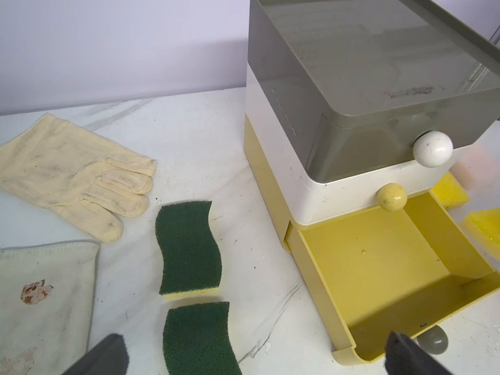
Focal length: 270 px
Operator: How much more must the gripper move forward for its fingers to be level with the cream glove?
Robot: Around 30.7 cm to go.
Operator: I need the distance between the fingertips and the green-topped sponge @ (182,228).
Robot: About 26.5 cm.
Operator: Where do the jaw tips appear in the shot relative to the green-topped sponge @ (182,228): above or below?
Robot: The jaw tips appear below the green-topped sponge @ (182,228) in the shot.
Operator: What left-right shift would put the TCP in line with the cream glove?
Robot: Just about 28.0 cm left.
